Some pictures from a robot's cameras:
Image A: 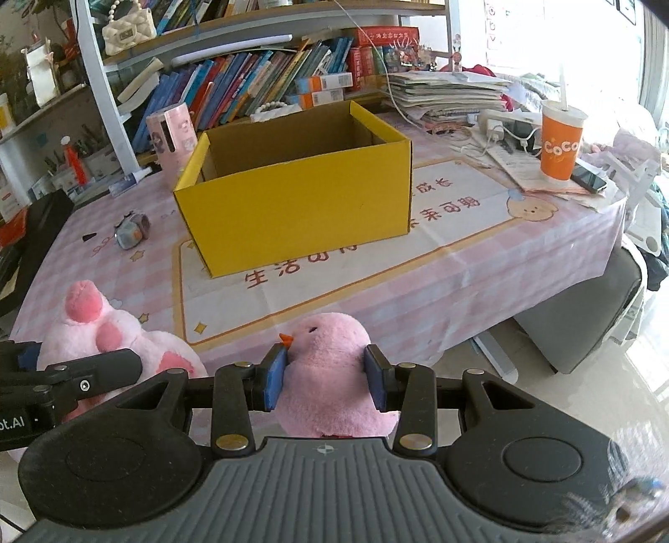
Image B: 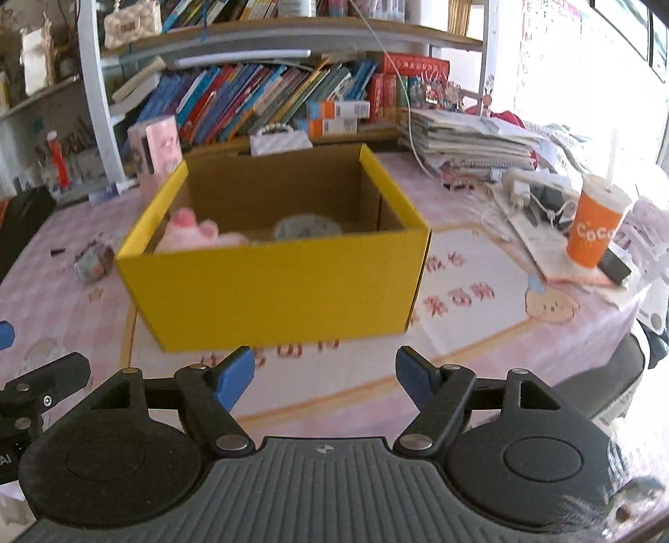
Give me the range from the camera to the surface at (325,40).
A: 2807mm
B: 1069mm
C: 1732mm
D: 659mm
D: 659mm

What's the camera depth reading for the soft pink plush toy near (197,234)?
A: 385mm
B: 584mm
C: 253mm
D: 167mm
C: 253mm

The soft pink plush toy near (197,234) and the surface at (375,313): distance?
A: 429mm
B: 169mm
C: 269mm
B: 169mm

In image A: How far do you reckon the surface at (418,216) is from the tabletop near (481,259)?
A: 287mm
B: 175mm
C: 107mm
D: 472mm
C: 107mm

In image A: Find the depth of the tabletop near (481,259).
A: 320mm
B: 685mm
A: 320mm

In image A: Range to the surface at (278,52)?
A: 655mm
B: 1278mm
A: 655mm

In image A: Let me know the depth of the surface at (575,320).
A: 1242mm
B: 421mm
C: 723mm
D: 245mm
C: 723mm

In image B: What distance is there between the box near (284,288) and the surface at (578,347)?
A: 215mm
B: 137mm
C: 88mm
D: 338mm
D: 338mm

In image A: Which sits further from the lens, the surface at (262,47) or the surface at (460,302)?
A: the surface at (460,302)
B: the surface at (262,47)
B: the surface at (262,47)

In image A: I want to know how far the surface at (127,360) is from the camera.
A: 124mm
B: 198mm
A: 124mm

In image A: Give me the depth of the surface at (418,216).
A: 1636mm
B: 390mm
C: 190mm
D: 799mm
B: 390mm

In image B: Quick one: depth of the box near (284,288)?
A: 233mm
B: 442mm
A: 233mm

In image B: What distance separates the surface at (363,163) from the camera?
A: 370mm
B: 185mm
A: 370mm

